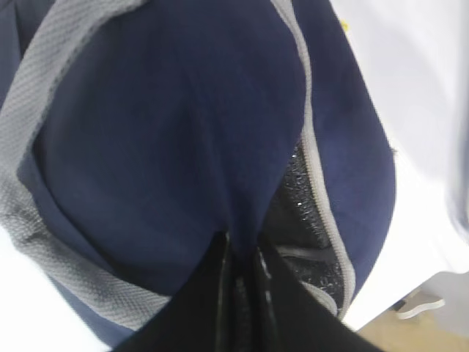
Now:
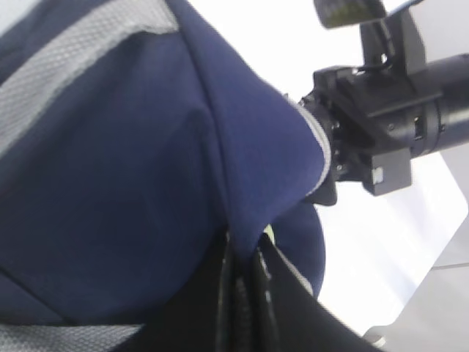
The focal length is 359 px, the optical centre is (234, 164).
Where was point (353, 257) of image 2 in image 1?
[434, 201]
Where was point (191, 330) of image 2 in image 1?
on the gripper
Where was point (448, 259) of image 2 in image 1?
out of view
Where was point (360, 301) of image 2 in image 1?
[433, 244]
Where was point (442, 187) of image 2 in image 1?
out of view
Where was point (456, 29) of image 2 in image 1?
out of view
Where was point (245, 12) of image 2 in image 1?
out of view
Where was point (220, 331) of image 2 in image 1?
on the gripper
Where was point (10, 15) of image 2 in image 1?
out of view
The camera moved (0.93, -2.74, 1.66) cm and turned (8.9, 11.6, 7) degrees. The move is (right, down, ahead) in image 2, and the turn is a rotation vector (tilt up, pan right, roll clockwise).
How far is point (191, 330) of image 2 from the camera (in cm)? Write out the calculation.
In image 1: it moves with the camera, so can't triangulate
Estimated depth ~ 6.7 cm
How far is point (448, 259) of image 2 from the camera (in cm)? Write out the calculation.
In image 1: out of view, so can't triangulate
Estimated depth ~ 88.6 cm
